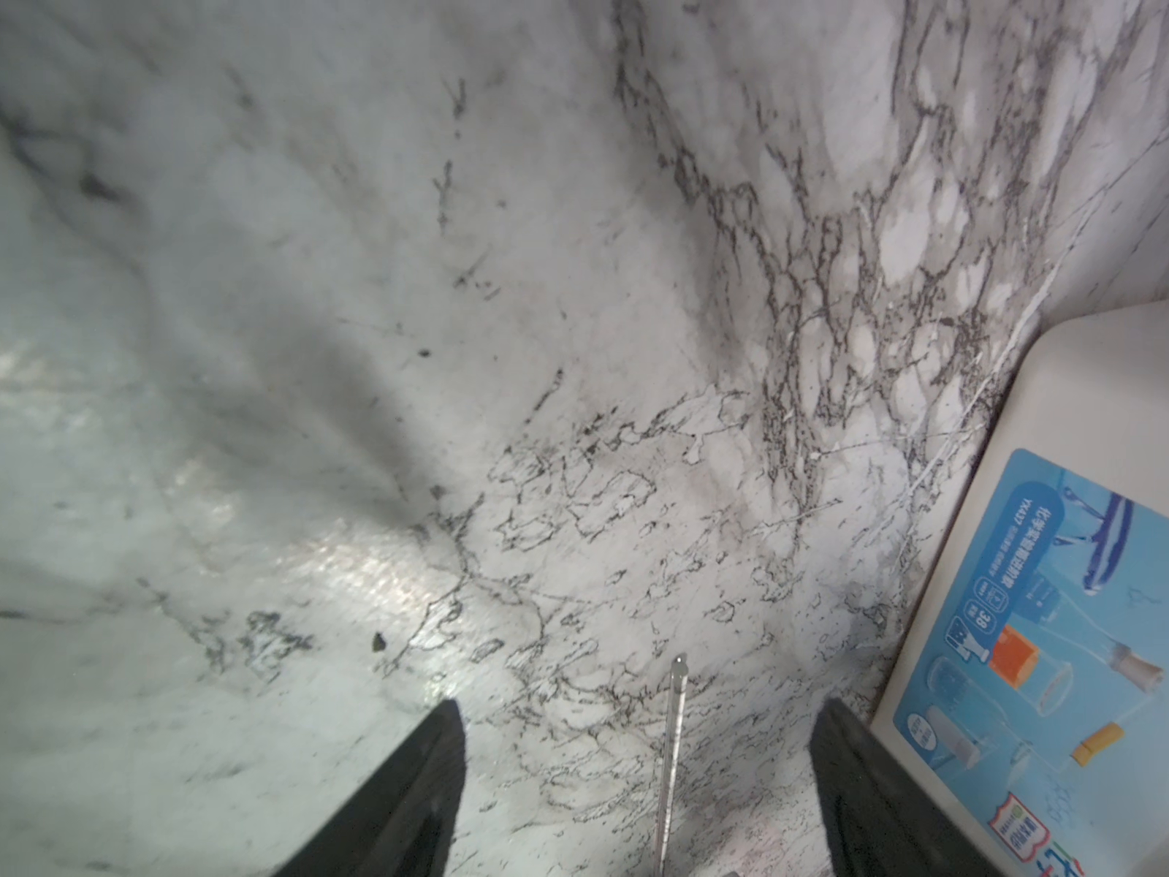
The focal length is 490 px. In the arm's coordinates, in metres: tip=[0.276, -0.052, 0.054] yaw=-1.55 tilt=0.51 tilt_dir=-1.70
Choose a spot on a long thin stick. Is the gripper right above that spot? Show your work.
Long thin stick: pixel (682, 665)
Going straight down, the gripper lands at: (540, 564)
Error right in the picture ≈ 0.049 m
Error up in the picture ≈ -0.069 m
Picture right, in the arm's axes = (cos(yaw), sin(yaw)) = (cos(-1.55), sin(-1.55)) = (0.021, -1.000)
Picture up, in the arm's axes = (-sin(yaw), cos(yaw)) = (1.000, 0.021)
Move = error right × picture right + error up × picture up = 0.049 × (0.021, -1.000) + (-0.069) × (1.000, 0.021) = (-0.068, -0.050) m
Goal = tip + move = (0.276, -0.052) + (-0.068, -0.050) = (0.208, -0.102) m
Length of the move = √((-0.068)² + (-0.050)²) = 0.084 m
Lined up (within 0.02 m)? 0.084 ≥ 0.02, so no
